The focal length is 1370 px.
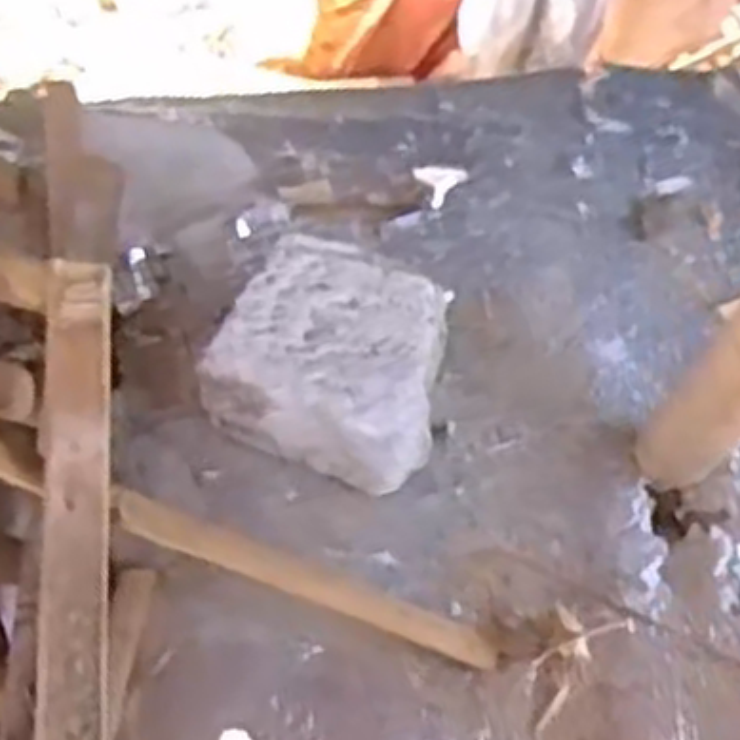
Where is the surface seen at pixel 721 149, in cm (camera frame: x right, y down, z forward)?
(24.1, -15.1, 93.8)

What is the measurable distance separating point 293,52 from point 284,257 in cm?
91.1

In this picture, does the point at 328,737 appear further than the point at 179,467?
No

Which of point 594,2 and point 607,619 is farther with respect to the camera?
point 594,2

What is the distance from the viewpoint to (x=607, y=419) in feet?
2.742

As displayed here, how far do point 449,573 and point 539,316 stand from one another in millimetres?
189

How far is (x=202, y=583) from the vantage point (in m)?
0.790

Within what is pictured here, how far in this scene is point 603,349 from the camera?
2.822ft

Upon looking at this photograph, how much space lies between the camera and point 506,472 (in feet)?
2.701

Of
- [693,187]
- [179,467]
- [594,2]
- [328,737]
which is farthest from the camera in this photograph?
[594,2]

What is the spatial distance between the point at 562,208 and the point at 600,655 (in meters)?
0.316

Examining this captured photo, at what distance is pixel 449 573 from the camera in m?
0.784

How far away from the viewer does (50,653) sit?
70.4 cm

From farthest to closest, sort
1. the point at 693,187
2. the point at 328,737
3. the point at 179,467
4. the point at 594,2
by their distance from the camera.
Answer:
the point at 594,2 > the point at 693,187 > the point at 179,467 > the point at 328,737

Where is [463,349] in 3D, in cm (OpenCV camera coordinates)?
(5.9, -1.3, 86.7)

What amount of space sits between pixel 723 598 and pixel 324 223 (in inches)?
14.05

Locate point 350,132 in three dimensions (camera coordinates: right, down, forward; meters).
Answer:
(-0.013, -0.166, 0.968)

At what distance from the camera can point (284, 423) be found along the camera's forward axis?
79.0 centimetres

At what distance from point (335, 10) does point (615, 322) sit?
2.752 ft

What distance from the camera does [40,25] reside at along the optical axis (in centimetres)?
190.7

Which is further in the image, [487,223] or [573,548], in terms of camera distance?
[487,223]

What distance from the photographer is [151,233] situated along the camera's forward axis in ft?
3.095

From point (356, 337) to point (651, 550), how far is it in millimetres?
211
